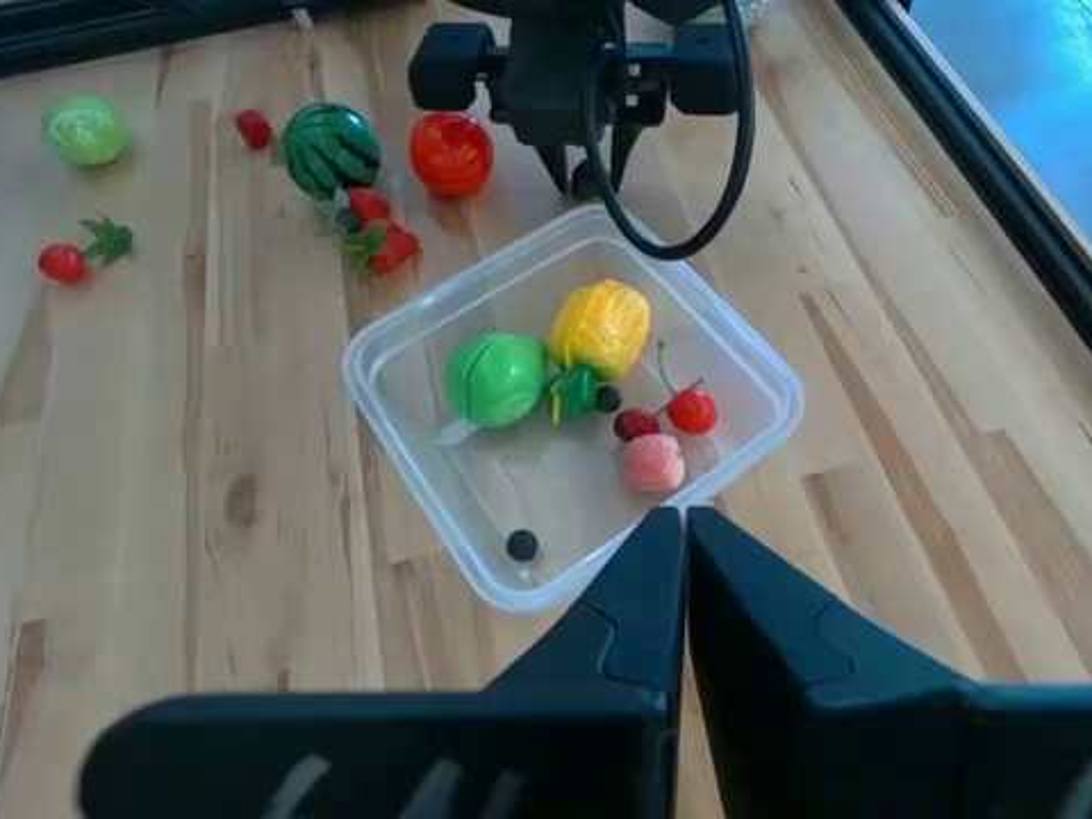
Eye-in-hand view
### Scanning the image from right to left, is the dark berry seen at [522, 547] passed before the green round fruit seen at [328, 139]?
Yes

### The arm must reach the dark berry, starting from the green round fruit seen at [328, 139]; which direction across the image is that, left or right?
Right

